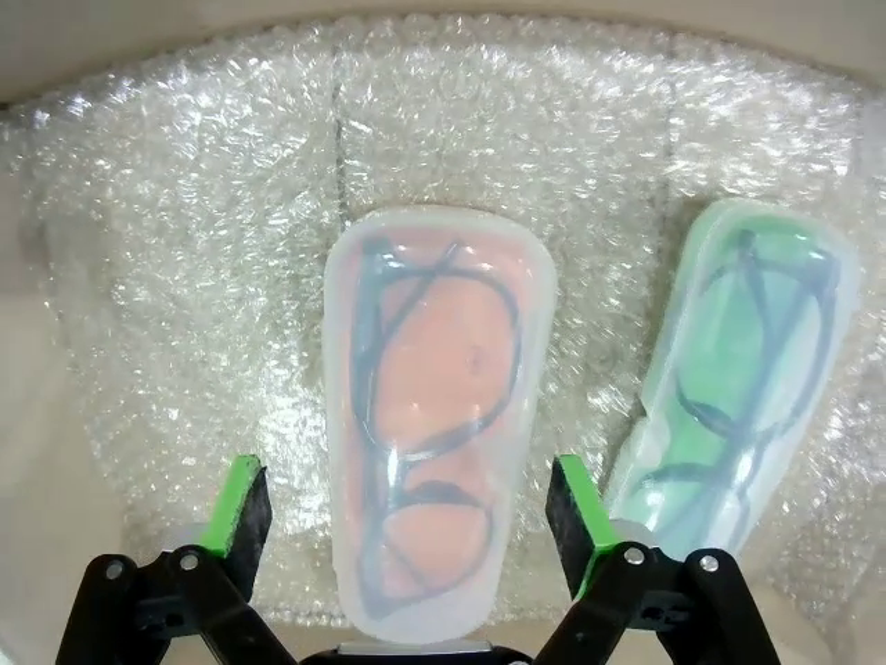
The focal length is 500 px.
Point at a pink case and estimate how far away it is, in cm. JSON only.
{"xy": [436, 456], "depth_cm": 17.4}
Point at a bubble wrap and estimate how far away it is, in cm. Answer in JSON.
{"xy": [180, 250], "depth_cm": 14.6}
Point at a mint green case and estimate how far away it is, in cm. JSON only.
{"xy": [748, 376], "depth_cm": 13.6}
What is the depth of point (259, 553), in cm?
11.5
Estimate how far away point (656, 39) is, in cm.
11.0
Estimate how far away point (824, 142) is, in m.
0.123
